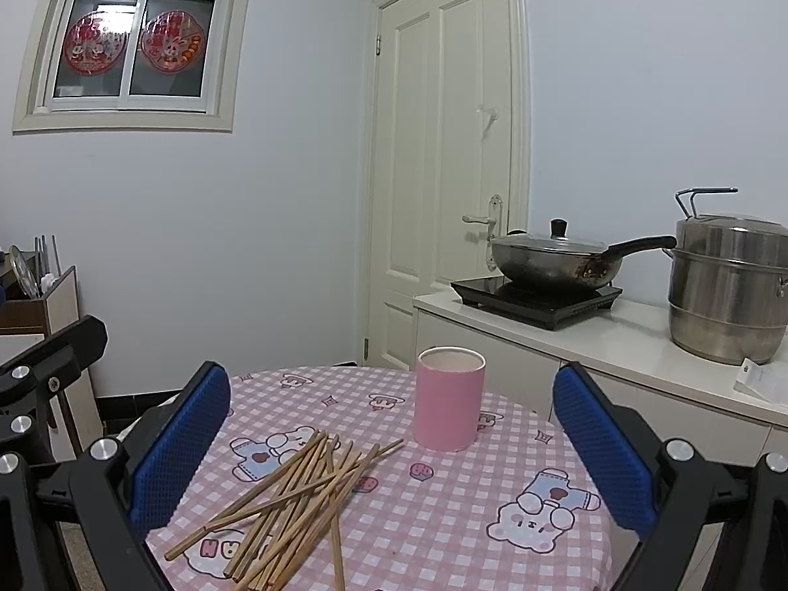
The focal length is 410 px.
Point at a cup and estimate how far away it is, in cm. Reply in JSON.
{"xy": [449, 398], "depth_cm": 42.4}
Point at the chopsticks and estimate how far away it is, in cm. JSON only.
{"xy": [294, 509], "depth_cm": 31.1}
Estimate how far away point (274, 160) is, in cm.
176.2
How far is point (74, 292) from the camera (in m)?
1.198
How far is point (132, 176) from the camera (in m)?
1.417
